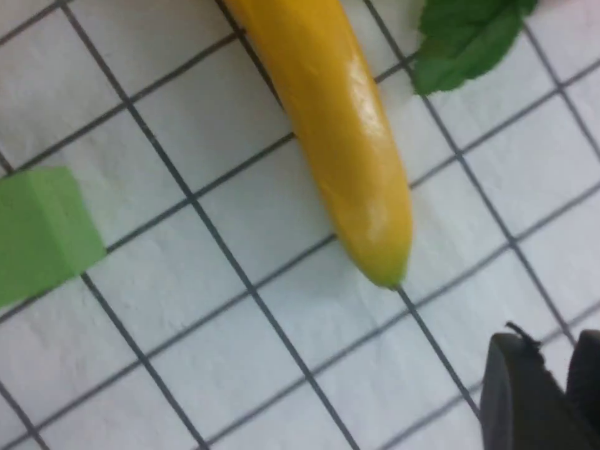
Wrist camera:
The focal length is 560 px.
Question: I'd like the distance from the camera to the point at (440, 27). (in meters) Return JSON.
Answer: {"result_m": 0.224}

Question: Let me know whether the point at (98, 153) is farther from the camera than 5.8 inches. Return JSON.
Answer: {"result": true}

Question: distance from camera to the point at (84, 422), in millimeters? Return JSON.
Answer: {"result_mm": 225}

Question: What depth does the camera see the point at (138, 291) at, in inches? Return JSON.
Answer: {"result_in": 8.8}

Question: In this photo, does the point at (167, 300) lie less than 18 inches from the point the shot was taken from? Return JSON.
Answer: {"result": true}

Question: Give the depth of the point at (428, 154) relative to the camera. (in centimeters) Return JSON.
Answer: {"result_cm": 23.0}

